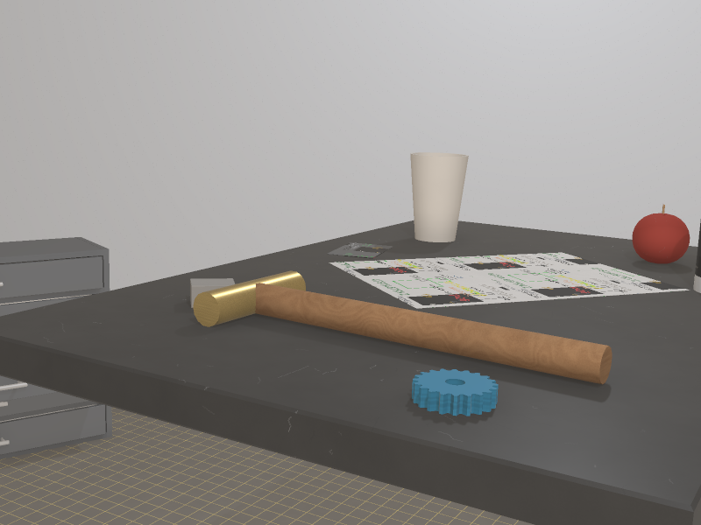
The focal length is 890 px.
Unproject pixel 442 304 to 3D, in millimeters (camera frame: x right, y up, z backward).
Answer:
(80, -36, -773)

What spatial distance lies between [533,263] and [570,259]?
6.1 centimetres

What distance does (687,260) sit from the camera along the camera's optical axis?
1.03 meters

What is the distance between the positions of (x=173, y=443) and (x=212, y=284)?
1.91 meters

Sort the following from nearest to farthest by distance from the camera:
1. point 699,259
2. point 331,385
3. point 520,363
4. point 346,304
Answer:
point 331,385, point 520,363, point 346,304, point 699,259

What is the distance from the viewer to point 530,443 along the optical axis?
0.47m

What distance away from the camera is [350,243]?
3.492 feet

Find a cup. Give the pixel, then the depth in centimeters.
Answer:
(437,194), 108.4 centimeters

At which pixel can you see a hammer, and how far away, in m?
[404, 326], 0.629 m

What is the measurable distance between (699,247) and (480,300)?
23.6cm

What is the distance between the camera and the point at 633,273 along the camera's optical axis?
94.3cm

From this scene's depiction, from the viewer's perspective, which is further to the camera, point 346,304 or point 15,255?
point 15,255

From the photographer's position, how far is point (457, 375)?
538mm

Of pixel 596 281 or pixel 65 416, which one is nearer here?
pixel 596 281

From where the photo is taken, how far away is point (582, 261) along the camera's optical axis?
3.293ft

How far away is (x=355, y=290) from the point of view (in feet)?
2.68

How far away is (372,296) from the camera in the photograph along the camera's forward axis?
795 mm

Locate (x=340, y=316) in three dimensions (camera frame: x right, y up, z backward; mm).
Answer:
(-7, -40, -658)

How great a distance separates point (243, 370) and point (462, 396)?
0.488 ft

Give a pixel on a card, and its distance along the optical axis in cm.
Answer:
[360,250], 101.9 cm
